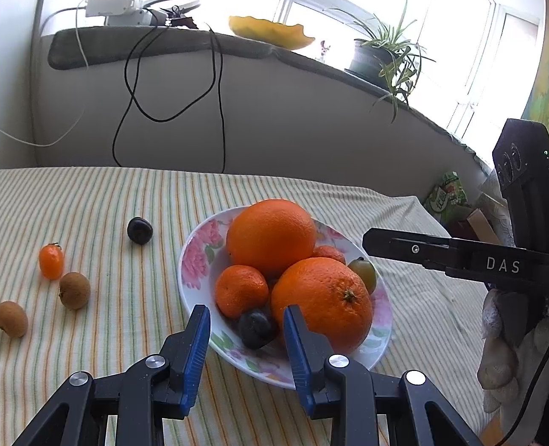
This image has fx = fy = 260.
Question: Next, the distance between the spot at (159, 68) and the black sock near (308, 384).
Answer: Black sock not found

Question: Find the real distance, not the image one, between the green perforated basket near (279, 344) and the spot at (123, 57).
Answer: Not in this picture

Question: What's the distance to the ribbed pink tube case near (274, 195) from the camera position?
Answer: No ribbed pink tube case in view

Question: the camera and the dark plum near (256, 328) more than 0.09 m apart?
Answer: Yes

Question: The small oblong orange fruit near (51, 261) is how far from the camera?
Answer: Approximately 0.146 m

